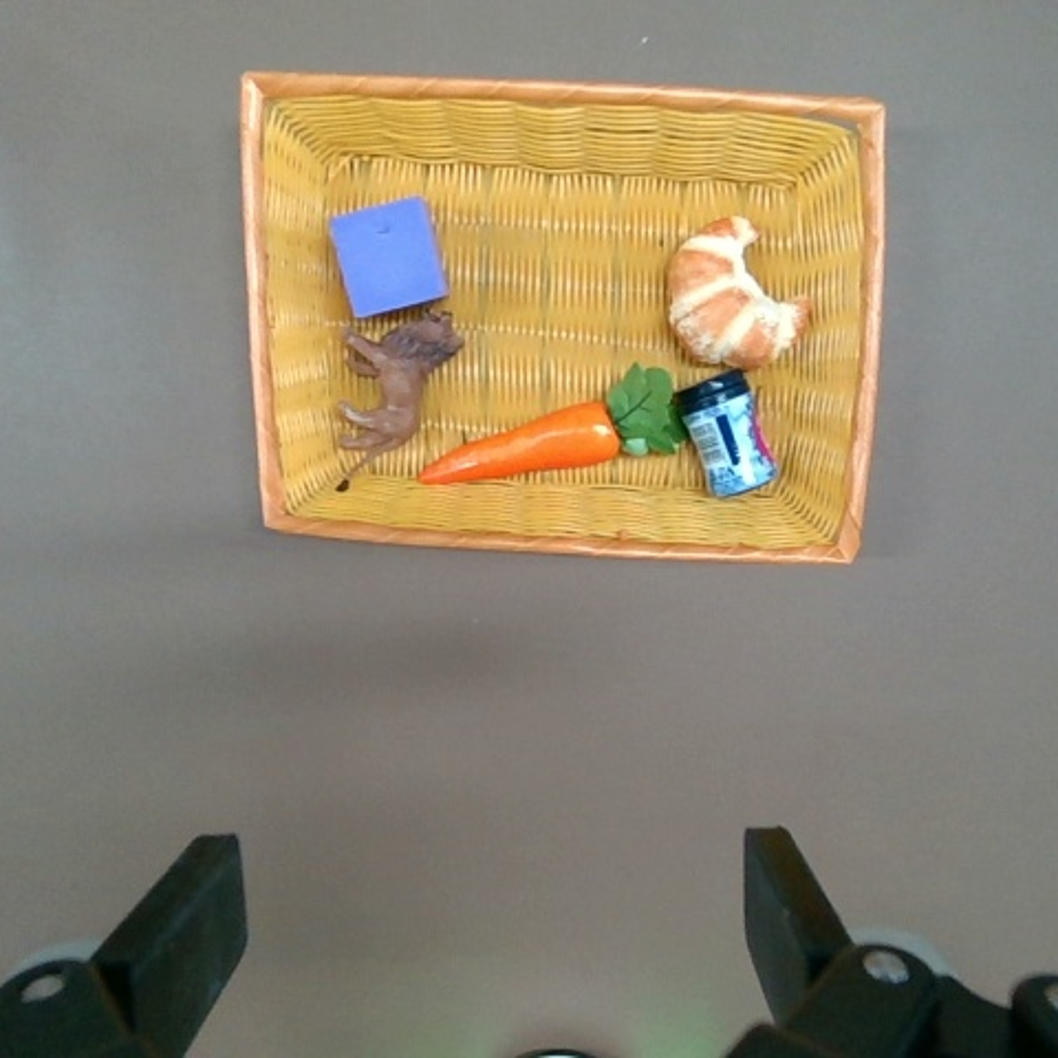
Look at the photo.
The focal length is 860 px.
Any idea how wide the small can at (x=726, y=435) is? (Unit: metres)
Approximately 0.04 m
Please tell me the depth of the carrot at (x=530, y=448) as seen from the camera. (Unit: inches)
Approximately 23 in
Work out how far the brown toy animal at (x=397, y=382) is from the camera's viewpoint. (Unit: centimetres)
Approximately 58 cm
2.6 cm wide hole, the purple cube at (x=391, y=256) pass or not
No
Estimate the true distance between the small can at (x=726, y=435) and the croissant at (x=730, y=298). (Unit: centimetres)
Approximately 9 cm
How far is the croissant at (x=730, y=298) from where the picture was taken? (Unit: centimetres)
Approximately 55 cm
